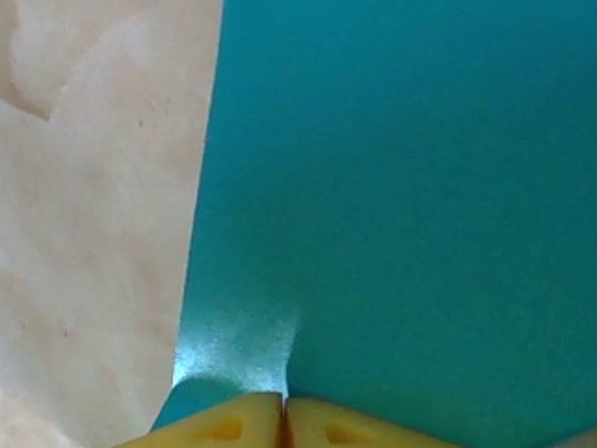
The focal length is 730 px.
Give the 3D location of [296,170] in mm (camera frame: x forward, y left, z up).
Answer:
(76, 0, 6)

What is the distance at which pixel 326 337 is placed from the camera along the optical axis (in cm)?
8.2

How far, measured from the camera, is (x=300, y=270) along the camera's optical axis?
8.1 centimetres

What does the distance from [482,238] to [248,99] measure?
0.098ft

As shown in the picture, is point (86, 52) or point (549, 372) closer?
point (549, 372)

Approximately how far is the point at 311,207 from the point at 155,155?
0.104 feet

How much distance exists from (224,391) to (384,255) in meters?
0.04

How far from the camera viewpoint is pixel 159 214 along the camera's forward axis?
0.10 meters

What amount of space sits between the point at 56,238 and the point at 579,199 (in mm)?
93

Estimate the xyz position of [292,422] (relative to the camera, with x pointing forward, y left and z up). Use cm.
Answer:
(8.4, 0.1, -2.2)

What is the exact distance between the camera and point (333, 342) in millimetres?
82

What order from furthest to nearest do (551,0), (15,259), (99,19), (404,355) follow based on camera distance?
(15,259) > (99,19) > (404,355) > (551,0)

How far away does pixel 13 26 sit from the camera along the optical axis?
114 millimetres

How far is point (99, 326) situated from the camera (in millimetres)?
124

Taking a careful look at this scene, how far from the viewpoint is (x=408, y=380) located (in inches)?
3.01

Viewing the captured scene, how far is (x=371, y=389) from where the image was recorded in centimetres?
8.1

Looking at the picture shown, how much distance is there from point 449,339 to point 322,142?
22 millimetres

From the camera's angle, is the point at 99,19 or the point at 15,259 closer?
the point at 99,19

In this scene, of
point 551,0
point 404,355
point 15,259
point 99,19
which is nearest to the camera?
point 551,0

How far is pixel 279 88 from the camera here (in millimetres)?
74

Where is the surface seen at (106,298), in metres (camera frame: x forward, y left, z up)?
(0.120, 0.031, -0.012)

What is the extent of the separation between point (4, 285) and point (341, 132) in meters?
0.10
